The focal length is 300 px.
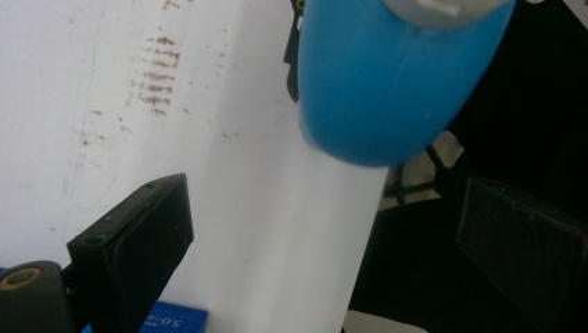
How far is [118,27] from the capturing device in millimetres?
285

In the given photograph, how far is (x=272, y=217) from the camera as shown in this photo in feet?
1.040

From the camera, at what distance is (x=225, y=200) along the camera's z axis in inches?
12.22

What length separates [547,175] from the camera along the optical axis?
1.279ft

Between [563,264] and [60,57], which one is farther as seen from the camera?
[60,57]

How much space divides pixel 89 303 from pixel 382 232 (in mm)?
404

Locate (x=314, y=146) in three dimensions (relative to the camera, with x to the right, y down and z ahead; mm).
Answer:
(22, -21, 316)

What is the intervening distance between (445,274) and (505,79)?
11.12 inches

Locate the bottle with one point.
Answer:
(388, 77)

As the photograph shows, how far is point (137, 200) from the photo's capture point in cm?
7.8

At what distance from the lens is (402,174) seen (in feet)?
3.037

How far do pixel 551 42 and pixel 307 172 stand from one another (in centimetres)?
36.7

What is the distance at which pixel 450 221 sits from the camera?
0.434 meters

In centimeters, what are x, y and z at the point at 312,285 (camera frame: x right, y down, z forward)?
(2.1, 12.6, 32.0)

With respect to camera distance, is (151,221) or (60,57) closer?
(151,221)

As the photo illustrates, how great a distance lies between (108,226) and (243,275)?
26.9 cm

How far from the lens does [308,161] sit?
12.50 inches

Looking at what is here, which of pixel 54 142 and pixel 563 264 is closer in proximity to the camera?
pixel 563 264
